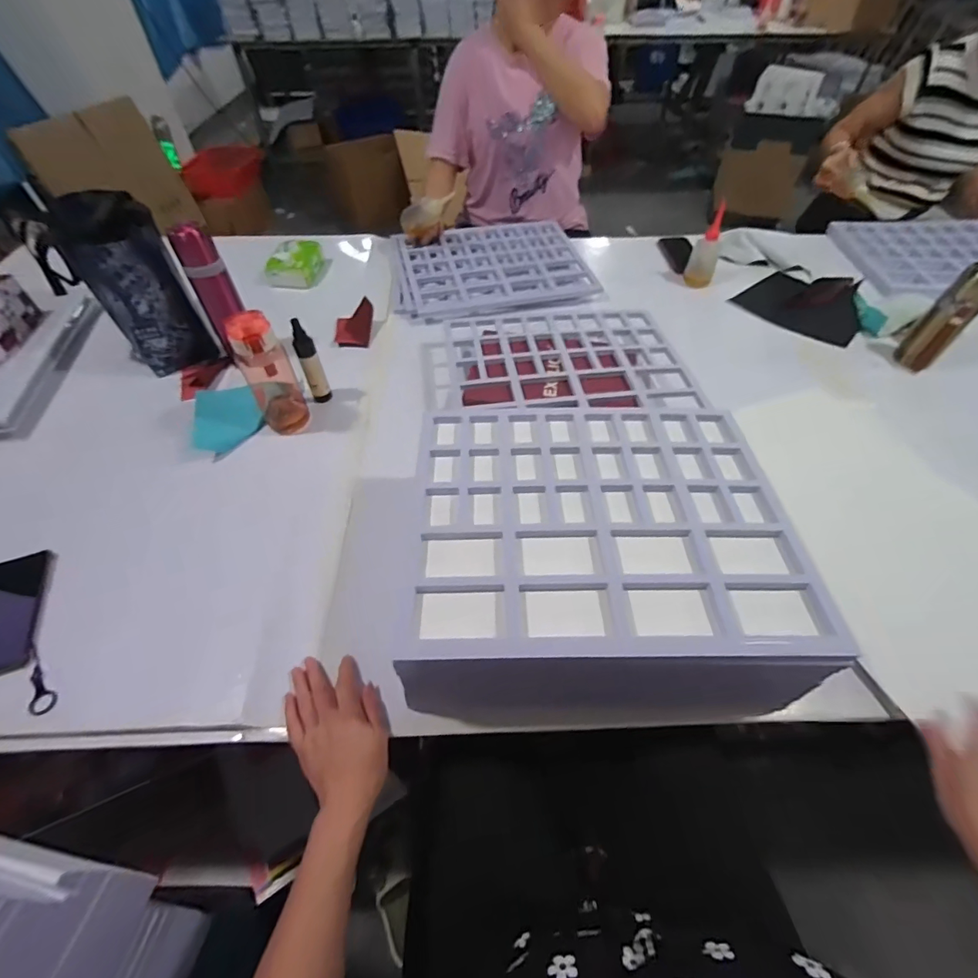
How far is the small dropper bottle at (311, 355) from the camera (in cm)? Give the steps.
Opposite edges: (293, 318), (325, 402)
True span ≈ 15.5 cm
Span in the image = √((325 − 293)² + (402 − 318)²) = 90 px
Focal length ≈ 460 px
Depth = focal length × true span / span in the image = 460 × 15.5 / 90 = 79.2 cm
